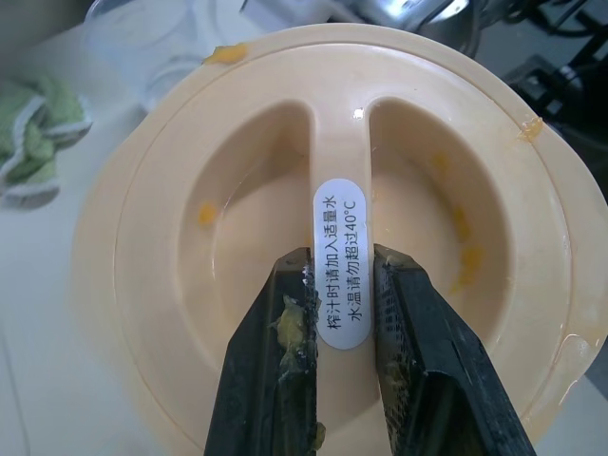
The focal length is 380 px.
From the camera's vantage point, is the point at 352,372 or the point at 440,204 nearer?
the point at 352,372

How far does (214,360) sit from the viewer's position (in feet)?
0.330

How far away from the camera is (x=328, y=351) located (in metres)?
0.089

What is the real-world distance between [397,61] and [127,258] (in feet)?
0.340

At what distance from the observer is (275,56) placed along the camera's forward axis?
12.1cm

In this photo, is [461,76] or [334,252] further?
[461,76]

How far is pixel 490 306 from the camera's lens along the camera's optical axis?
10.4 centimetres

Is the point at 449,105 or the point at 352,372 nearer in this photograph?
the point at 352,372

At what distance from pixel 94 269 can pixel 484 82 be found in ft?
0.437

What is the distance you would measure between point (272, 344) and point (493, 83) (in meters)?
0.108

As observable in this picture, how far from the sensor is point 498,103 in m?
0.116

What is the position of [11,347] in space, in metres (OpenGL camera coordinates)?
(-0.242, -0.098, -0.305)

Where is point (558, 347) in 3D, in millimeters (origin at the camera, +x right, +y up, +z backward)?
(67, -31, -97)

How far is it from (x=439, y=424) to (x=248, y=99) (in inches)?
3.97

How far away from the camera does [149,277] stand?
0.345ft

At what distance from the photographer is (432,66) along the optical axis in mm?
120

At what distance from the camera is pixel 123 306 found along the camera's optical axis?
104 millimetres

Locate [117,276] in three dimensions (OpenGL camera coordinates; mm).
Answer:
(-53, -14, -106)

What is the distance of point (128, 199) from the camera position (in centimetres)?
11.1

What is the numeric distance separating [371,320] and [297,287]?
0.023 meters

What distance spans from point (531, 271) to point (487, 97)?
5.6 cm
